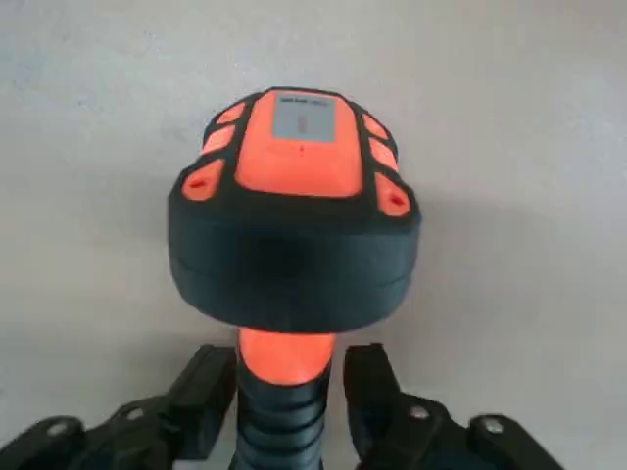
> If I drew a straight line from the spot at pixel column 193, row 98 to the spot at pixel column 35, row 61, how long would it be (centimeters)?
Approximately 6.6 centimeters.
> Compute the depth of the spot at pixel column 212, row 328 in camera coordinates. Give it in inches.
Approximately 7.4 inches.
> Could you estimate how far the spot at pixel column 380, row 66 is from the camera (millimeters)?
Approximately 166 millimeters.
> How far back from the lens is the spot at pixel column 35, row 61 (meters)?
Approximately 0.158 meters.
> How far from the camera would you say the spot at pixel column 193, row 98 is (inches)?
Approximately 6.5 inches.
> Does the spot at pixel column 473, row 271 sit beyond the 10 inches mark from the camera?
No.
